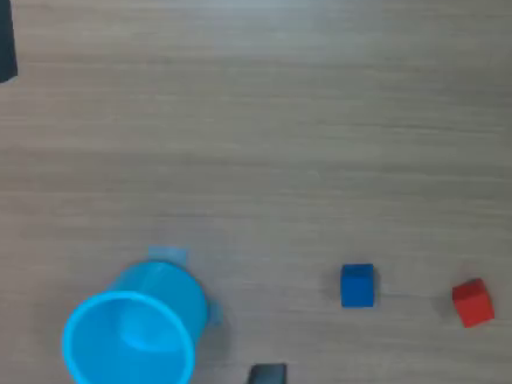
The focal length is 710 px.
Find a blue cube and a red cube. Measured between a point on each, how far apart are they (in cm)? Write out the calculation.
Blue cube: at (359, 277), depth: about 56.3 cm
Red cube: at (474, 304), depth: about 56.0 cm
Offset across the image: about 9.2 cm
Depth offset = 56.3 - 56.0 = 0.3 cm
Total distance = sqrt(offset across the image^2 + depth offset^2) = sqrt(9.2^2 + 0.3^2) = 9.2 cm
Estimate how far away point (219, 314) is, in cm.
60.5
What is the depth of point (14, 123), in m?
0.572
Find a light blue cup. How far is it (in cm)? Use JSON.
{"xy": [130, 339], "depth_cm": 60.9}
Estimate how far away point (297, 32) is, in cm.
53.9
